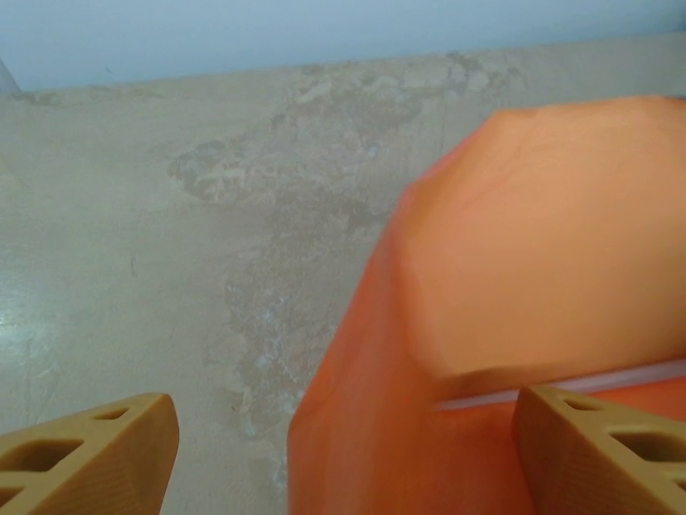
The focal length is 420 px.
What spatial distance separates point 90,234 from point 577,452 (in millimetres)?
334

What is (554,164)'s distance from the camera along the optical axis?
84 mm

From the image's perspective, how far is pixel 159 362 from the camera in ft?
0.830

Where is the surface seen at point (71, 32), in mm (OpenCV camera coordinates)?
(-279, -231, 431)

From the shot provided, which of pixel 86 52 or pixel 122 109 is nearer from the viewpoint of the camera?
pixel 122 109

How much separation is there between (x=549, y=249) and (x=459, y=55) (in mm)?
472

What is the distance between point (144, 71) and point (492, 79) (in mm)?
393

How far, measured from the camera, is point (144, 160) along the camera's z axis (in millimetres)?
361

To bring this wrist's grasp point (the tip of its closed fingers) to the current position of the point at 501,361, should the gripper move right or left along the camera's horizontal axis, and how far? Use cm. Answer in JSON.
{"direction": "right", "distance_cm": 3.7}

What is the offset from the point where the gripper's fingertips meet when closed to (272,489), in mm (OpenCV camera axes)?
(-35, 87, 121)

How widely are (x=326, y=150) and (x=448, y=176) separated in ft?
0.990

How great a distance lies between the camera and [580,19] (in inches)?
21.98

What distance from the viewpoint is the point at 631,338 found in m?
0.097

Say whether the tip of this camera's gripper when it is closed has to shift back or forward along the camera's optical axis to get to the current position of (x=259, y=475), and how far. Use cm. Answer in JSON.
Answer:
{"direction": "forward", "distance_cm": 12.4}

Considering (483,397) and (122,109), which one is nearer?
(483,397)

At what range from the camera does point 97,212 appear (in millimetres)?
324

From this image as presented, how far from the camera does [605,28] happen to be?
0.578 metres

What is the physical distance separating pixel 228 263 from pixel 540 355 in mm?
239

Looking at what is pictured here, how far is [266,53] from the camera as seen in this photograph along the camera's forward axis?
0.491 m

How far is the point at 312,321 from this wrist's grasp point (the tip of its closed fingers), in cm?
18.1

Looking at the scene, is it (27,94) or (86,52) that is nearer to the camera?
(27,94)

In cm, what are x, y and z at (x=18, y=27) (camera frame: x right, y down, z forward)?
(-32.3, -22.9, 41.8)

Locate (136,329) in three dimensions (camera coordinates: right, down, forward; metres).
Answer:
(-0.129, 0.048, 0.265)

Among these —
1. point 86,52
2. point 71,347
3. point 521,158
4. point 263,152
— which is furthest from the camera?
point 86,52

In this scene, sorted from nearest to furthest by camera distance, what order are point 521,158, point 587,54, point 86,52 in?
1. point 521,158
2. point 86,52
3. point 587,54

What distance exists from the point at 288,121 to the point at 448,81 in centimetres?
18.6

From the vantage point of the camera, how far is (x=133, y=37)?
1.460 ft
